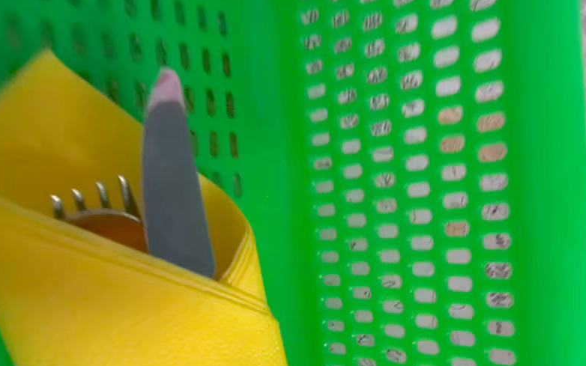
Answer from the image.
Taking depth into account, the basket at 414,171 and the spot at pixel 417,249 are 21 mm apart.
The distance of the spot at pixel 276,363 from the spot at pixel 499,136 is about 86 mm.
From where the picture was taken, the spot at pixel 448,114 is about 132 mm away.
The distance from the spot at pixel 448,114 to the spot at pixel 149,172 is 78 mm.
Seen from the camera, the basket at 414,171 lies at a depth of 140 mm.
